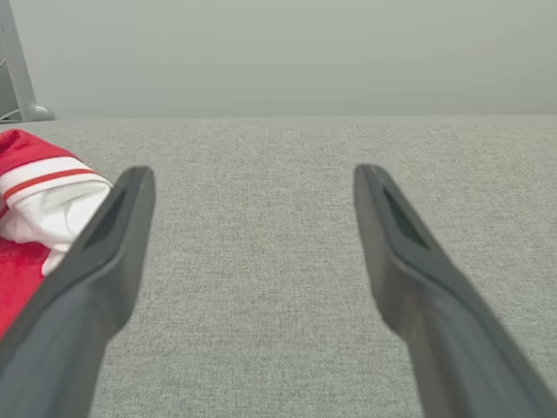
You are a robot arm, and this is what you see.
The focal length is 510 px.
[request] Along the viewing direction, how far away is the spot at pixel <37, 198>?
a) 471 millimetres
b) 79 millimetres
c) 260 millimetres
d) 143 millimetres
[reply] c
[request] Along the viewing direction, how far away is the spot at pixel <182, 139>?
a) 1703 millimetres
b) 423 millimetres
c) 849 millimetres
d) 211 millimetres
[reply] b
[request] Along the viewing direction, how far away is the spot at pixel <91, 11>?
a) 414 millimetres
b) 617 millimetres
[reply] b
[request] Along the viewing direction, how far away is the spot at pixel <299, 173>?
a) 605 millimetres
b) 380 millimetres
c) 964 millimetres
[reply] b
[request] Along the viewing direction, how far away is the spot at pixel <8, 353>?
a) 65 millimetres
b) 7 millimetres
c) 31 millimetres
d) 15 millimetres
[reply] a
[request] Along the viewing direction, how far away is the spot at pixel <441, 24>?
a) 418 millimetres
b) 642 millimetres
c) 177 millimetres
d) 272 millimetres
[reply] b
